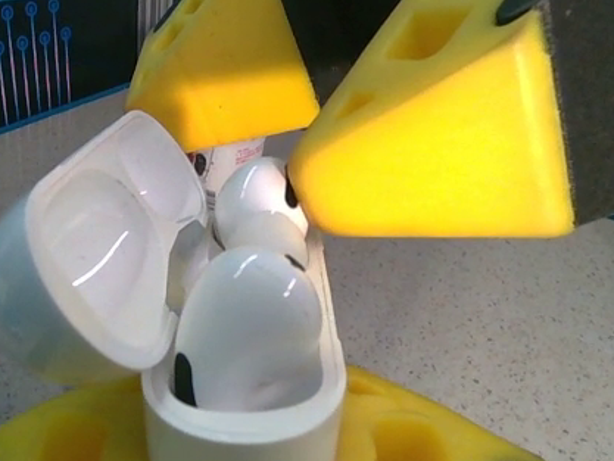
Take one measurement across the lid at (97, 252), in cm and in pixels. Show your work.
True size ≈ 2.2 cm
Opposite edges: (41, 180), (168, 342)
Apparent size = √((168 - 41)² + (342 - 180)²) = 206 px
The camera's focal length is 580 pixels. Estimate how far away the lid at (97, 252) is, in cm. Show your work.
Depth = focal length · true size / apparent size = 580 · 2.2 / 206 = 6.2 cm
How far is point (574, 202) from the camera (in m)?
0.081
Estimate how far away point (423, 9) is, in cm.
8.5
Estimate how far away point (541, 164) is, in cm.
7.7
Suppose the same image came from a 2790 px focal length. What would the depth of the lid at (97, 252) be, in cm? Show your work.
Depth = focal length · true size / apparent size = 2790 · 2.2 / 206 = 29.8 cm
